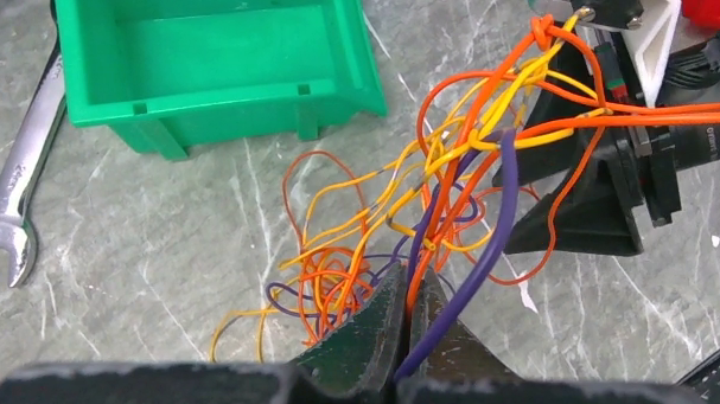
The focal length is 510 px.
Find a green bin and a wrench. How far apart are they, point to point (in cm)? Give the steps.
Green bin: pixel (233, 109), depth: about 30.8 cm
Wrench: pixel (0, 204), depth: about 31.7 cm
Gap across the image: about 16.1 cm
Depth gap = 31.7 - 30.8 = 0.9 cm
Total distance = sqrt(gap across the image^2 + depth gap^2) = sqrt(16.1^2 + 0.9^2) = 16.1 cm
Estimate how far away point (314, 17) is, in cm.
39.4
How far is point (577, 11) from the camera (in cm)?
18.6
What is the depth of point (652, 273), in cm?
41.0
